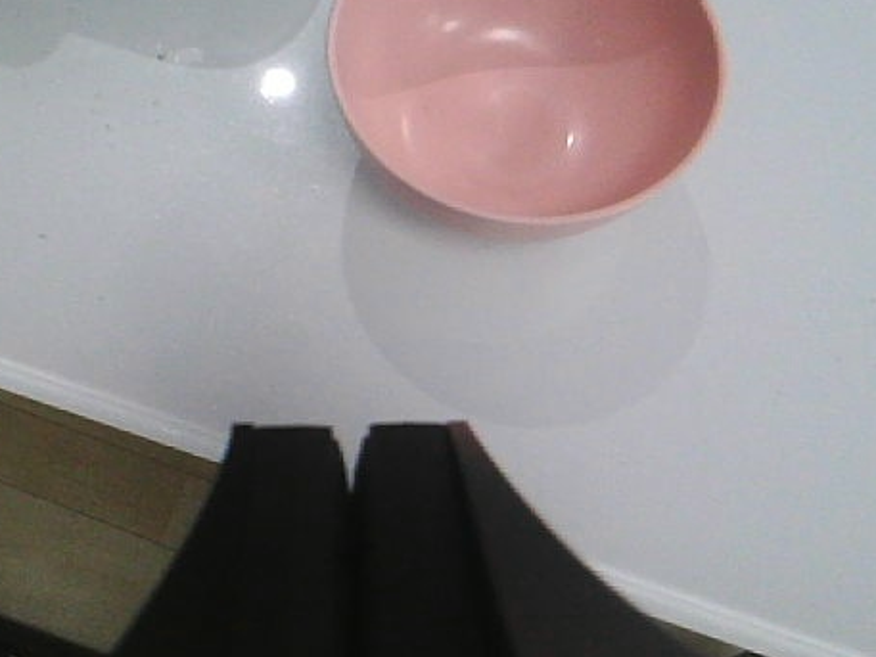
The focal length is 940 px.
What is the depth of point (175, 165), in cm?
37.3
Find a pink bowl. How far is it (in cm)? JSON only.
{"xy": [528, 60], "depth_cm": 38.1}
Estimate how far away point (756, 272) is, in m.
0.354
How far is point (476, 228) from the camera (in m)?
0.318
